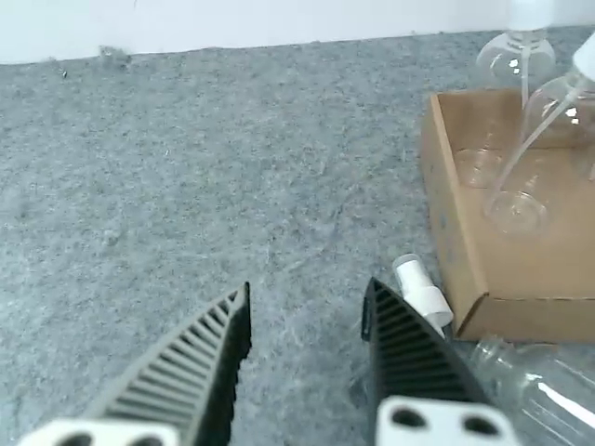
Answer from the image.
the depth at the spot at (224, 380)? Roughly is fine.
Around 94 mm
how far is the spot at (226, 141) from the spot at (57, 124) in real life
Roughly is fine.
Around 159 mm
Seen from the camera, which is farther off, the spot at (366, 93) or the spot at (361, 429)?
The spot at (366, 93)
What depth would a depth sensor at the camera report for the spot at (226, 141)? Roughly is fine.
Around 345 mm
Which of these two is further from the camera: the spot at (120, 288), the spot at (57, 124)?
The spot at (57, 124)
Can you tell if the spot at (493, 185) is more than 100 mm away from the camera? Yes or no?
Yes
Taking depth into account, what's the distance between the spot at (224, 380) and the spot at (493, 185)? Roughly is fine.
Around 260 mm
